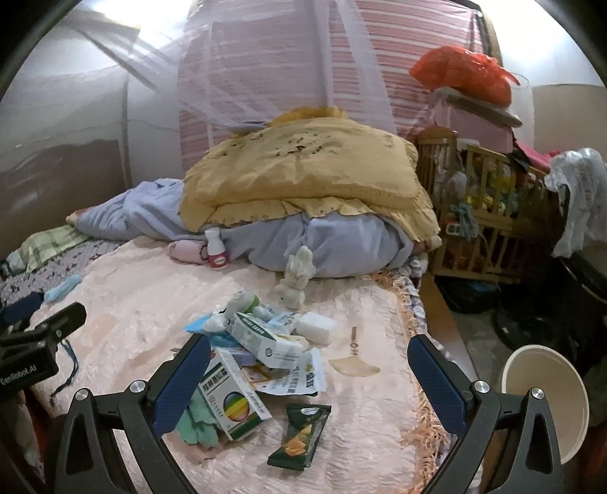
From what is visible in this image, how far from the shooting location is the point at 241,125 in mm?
609

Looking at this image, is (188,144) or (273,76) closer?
(273,76)

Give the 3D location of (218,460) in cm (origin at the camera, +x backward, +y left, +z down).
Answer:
(-18.3, 9.7, 21.4)

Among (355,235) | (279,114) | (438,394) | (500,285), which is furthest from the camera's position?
(500,285)

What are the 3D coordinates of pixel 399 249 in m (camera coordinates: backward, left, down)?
(-0.464, -0.197, -0.041)

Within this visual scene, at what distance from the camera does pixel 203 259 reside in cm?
61.5

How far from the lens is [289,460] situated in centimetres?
17.2

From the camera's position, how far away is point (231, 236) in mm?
571

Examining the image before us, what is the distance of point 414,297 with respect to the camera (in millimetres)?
415

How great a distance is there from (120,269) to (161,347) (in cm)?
45.9

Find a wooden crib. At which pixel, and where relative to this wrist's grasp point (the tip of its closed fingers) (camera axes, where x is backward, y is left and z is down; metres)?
(486,213), offset (-0.672, -0.813, -0.287)

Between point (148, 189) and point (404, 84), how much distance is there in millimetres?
1733

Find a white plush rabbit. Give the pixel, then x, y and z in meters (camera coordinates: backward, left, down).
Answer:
(298, 281), at (-0.426, 0.012, 0.023)

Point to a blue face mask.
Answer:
(61, 291)

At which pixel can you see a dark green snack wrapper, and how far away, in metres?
(300, 437), 0.192 metres

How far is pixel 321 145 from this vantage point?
0.507m

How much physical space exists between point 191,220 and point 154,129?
166.1 centimetres

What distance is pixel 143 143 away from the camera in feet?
4.928

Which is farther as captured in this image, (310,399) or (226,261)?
(226,261)

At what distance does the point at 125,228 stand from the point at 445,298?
1.581 metres

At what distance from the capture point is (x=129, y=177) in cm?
164.4
